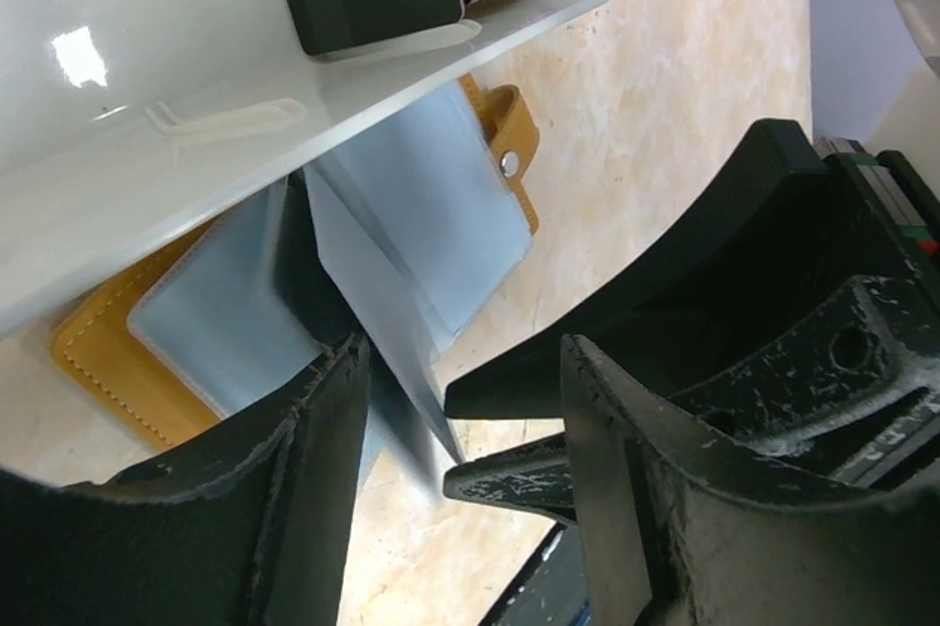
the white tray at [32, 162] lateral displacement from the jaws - 3.7 inches left
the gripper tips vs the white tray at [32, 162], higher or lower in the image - lower
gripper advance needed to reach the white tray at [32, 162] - 1.0 inches
